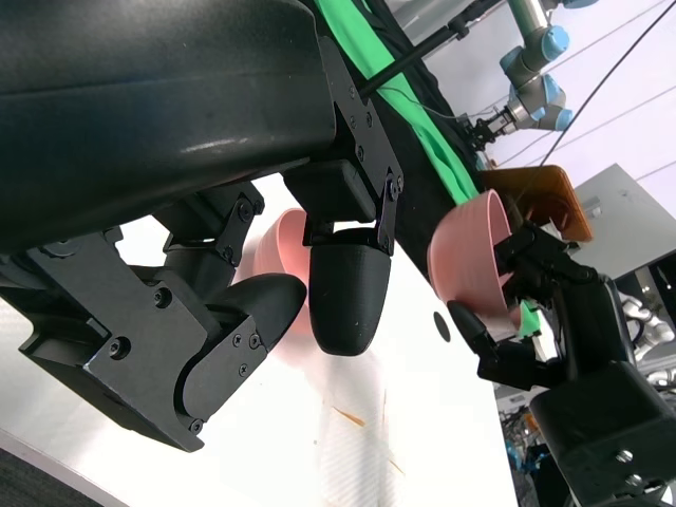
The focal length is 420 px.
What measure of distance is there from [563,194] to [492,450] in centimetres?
75.0

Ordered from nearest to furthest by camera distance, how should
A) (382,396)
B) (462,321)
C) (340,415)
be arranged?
1. (462,321)
2. (340,415)
3. (382,396)

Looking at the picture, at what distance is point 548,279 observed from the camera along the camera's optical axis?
0.280 m

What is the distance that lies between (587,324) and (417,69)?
109.0cm

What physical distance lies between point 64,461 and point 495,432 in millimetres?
665

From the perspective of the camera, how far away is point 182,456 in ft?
0.777

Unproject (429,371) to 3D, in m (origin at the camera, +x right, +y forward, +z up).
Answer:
(0.121, 0.591, -0.166)

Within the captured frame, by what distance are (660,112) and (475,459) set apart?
86.21 inches

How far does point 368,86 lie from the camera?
0.822 metres

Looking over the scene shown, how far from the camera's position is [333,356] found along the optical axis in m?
0.410

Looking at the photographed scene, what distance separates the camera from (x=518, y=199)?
1.164 m

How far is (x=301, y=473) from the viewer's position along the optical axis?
11.97 inches

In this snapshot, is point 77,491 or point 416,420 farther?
point 416,420

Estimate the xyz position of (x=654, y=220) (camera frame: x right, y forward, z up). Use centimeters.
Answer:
(105.6, 140.8, 11.3)

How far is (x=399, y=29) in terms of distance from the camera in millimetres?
1274

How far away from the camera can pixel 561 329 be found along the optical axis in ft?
0.898

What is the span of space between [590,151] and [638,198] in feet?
2.476

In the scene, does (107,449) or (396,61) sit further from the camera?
(396,61)

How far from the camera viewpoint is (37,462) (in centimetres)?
18.9

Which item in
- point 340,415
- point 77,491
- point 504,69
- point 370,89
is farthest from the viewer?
point 504,69

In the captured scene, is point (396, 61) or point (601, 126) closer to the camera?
point (396, 61)

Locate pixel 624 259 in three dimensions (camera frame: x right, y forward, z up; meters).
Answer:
(0.948, 1.400, -0.020)

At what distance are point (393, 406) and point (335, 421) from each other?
0.383 feet
